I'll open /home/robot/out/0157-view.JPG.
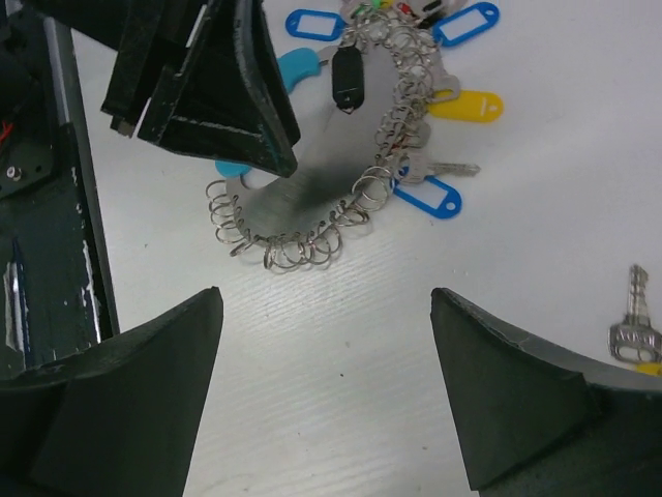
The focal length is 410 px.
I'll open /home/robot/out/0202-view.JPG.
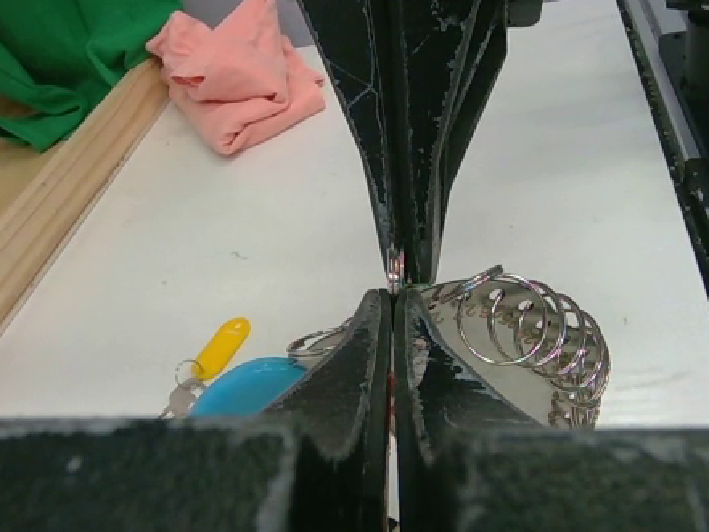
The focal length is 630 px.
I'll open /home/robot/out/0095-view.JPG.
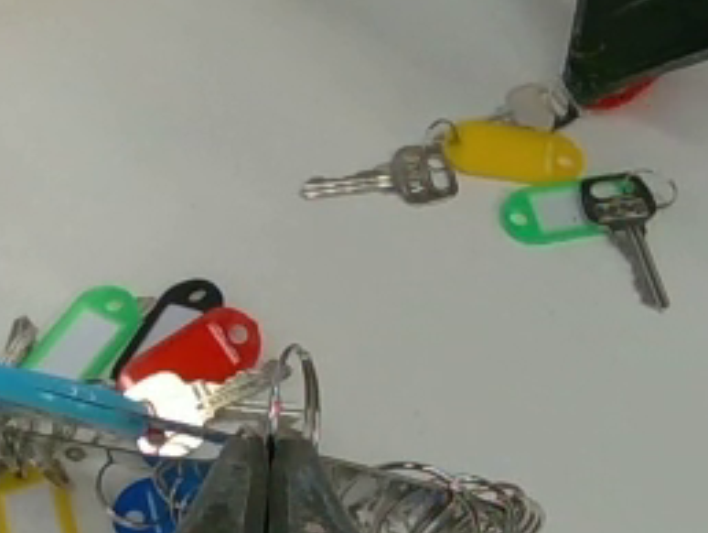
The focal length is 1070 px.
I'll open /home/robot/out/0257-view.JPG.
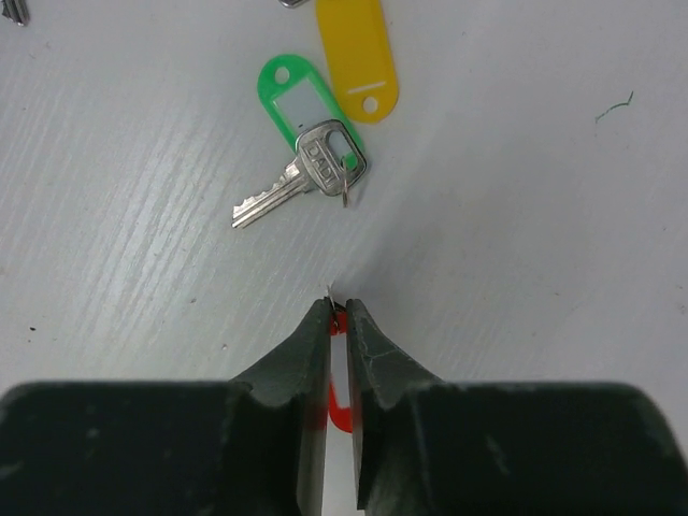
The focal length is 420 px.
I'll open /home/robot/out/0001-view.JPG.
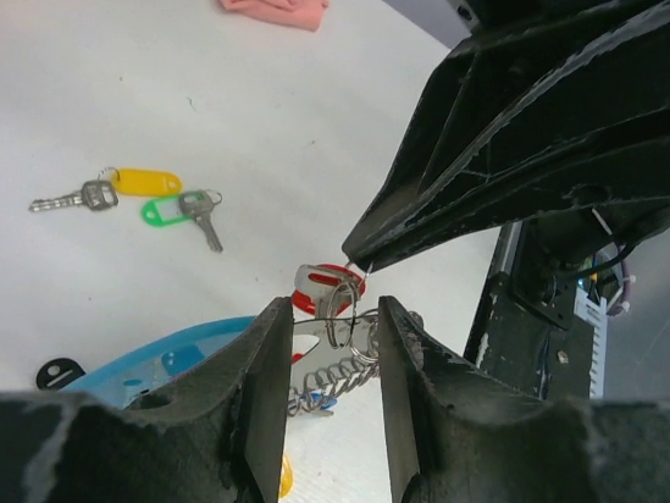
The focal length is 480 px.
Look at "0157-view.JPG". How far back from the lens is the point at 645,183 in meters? 0.227 meters.
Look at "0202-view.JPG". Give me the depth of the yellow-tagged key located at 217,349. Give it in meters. 0.399 meters.
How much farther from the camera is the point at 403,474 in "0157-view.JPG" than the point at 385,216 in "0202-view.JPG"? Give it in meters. 0.060 meters.
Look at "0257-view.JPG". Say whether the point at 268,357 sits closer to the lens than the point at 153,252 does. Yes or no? Yes.
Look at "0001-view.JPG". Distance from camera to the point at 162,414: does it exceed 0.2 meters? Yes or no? No.
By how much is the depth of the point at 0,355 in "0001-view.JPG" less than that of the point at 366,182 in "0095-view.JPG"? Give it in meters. 0.109 meters.
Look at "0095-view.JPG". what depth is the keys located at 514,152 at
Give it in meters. 0.376 meters.
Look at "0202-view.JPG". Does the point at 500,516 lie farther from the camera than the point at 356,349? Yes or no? No.
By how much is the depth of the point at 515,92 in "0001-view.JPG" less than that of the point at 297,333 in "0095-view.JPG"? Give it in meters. 0.190 meters.
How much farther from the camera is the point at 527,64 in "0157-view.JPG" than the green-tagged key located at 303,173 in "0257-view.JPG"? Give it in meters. 0.115 meters.
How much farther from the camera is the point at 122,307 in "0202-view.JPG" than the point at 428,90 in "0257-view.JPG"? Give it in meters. 0.315 meters.
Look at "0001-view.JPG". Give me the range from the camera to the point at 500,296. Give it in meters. 0.437 meters.
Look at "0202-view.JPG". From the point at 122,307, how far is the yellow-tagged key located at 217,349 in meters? 0.106 meters.
